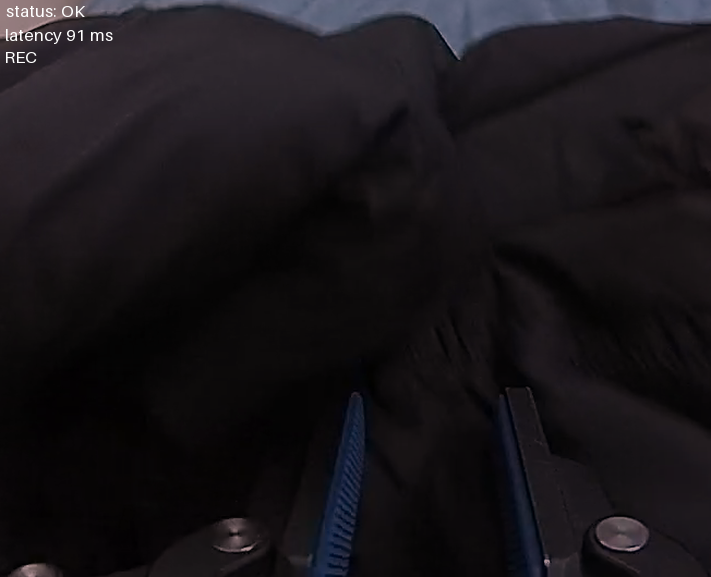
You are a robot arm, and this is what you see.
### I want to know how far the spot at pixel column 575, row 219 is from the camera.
6.0 inches or so.

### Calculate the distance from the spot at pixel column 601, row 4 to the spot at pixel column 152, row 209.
It comes to 9.8 inches.

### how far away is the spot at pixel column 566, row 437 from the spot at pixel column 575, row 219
Close to 2.1 inches.

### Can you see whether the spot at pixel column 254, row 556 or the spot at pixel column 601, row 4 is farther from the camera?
The spot at pixel column 601, row 4 is more distant.

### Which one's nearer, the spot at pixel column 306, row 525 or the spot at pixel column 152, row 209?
The spot at pixel column 306, row 525 is nearer the lens.

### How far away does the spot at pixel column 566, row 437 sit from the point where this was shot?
Somewhere near 5.0 inches.

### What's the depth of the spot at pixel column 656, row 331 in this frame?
5.0 inches or so.

